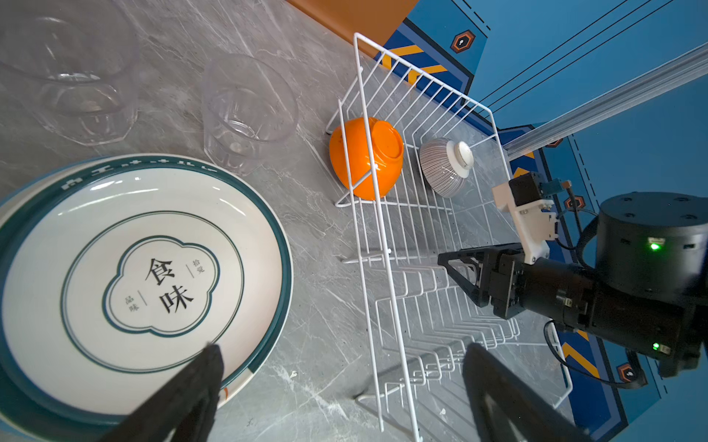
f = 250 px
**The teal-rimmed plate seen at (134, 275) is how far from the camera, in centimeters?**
19.2 cm.

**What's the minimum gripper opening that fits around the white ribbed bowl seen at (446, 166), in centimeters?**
9.5 cm.

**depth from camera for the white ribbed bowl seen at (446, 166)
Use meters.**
0.442 m.

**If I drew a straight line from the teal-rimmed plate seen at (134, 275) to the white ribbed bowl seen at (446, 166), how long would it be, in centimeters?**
44.4 cm.

